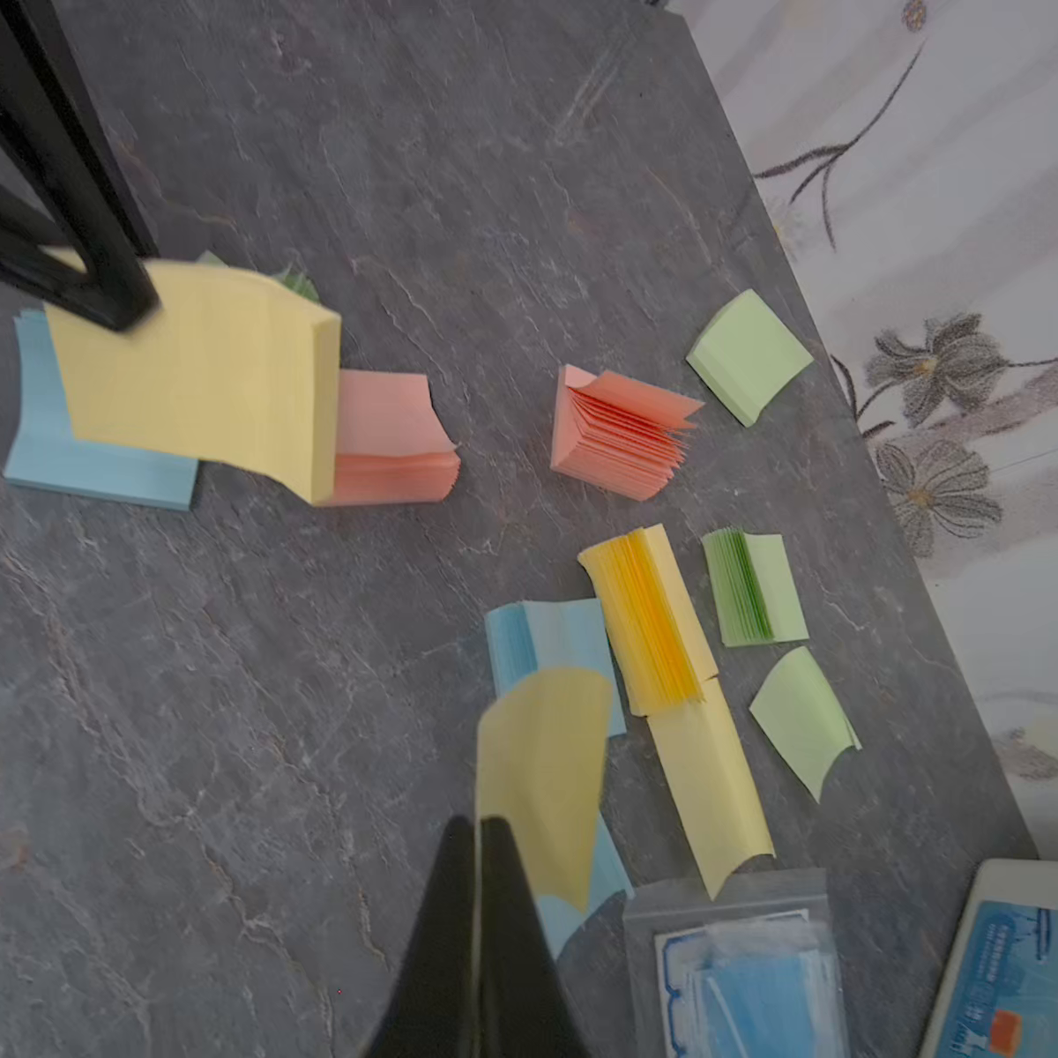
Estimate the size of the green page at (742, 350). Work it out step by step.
Physical size ≈ 8.1 cm
Edges: (712, 319), (779, 390)
Size in the image = √((779 - 712)² + (390 - 319)²) = 98 px
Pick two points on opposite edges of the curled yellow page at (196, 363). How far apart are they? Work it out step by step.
Physical size ≈ 8.6 cm
Edges: (50, 323), (337, 402)
Size in the image = √((337 - 50)² + (402 - 323)²) = 298 px
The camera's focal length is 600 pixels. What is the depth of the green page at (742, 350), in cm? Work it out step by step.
Distance = focal length × physical size / size in the image = 600 × 8.1 / 98 = 49.6 cm
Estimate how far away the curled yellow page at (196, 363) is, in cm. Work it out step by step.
Distance = focal length × physical size / size in the image = 600 × 8.6 / 298 = 17.3 cm
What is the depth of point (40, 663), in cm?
26.9
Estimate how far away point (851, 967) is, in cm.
39.7
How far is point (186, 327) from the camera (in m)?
0.176
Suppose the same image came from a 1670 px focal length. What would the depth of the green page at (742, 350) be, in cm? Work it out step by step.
Distance = focal length × physical size / size in the image = 1670 × 8.1 / 98 = 138.0 cm
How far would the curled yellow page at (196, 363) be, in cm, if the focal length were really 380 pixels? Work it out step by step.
Distance = focal length × physical size / size in the image = 380 × 8.6 / 298 = 11.0 cm
